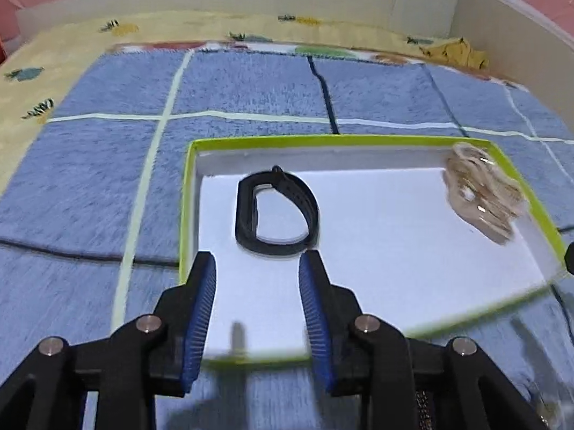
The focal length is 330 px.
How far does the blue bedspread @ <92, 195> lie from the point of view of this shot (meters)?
Roughly 0.230 meters.

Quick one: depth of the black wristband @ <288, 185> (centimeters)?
Roughly 22.9 centimeters from the viewpoint.

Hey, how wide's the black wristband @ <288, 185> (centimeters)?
5.3 centimeters wide.

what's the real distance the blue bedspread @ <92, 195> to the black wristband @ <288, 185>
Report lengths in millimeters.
Around 148 millimeters.

